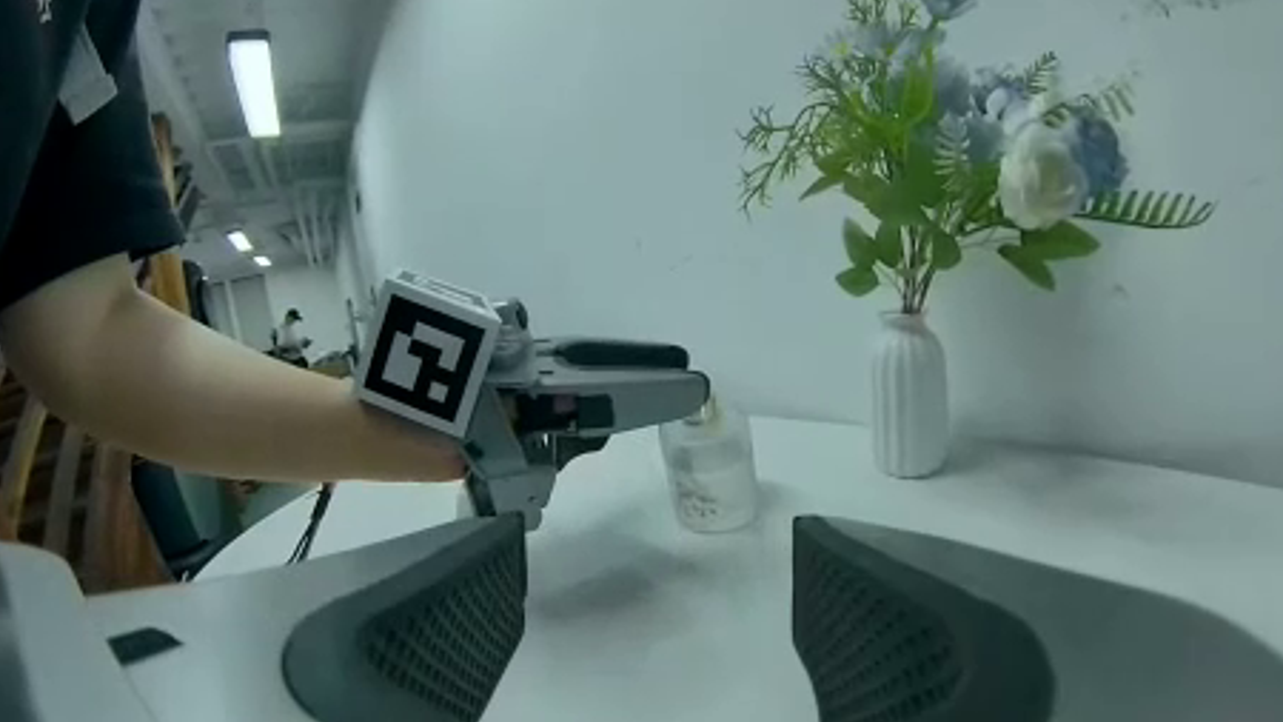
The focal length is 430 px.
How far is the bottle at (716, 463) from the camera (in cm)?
32.9
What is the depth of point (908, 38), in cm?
17.0
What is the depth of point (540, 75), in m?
0.697
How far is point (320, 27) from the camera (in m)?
1.930
